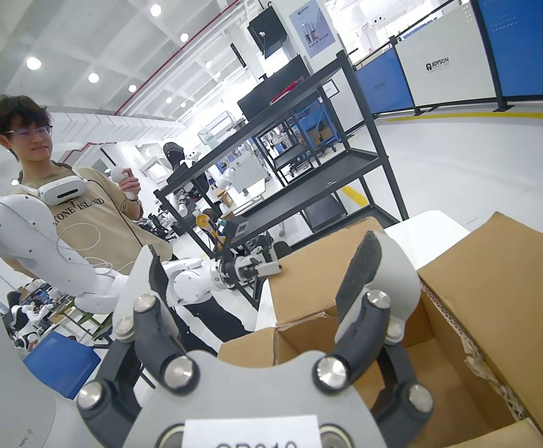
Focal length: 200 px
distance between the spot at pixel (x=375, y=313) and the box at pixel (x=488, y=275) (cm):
24.3
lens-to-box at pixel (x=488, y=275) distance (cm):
20.5
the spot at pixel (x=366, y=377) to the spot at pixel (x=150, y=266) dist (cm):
41.6
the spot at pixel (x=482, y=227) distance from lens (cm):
24.0
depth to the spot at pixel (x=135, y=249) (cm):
77.0
